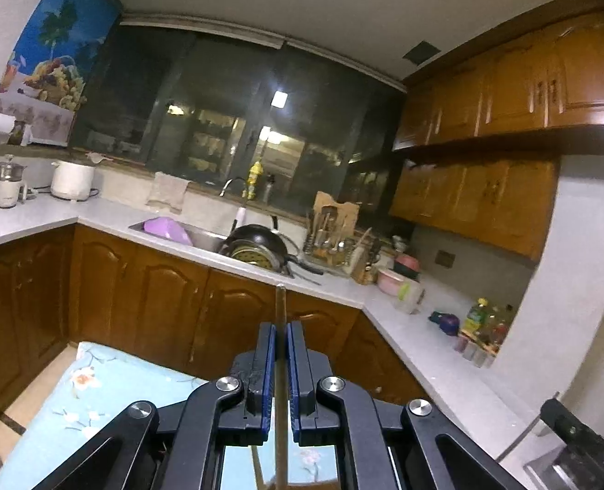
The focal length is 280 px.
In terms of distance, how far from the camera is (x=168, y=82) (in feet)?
5.244

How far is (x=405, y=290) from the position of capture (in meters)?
1.342

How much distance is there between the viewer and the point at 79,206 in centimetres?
116.2

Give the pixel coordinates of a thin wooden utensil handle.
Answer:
(281,397)

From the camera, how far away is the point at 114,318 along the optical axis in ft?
3.723

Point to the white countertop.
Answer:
(29, 220)

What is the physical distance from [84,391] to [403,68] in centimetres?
223.8

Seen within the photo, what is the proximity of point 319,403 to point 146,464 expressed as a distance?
2.19 inches

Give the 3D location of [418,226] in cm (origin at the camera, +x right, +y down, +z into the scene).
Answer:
(87.3, -14.7, 201.0)

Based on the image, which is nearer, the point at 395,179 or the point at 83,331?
the point at 83,331

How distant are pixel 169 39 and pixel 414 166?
6.464ft

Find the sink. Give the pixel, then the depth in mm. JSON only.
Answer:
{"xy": [199, 239], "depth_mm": 1513}

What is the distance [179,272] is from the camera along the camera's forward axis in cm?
114.7

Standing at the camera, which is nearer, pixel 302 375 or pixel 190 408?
pixel 190 408

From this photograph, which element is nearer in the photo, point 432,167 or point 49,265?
point 49,265

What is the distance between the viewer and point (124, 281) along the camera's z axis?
1.111 metres

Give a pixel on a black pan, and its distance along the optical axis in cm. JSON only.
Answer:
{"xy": [259, 236], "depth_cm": 131.6}

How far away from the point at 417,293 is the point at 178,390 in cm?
124.2

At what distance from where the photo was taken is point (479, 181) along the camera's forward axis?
1.097 m

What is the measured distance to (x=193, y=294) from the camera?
3.858ft

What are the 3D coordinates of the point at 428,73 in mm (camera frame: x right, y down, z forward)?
(850, -1124, 1489)
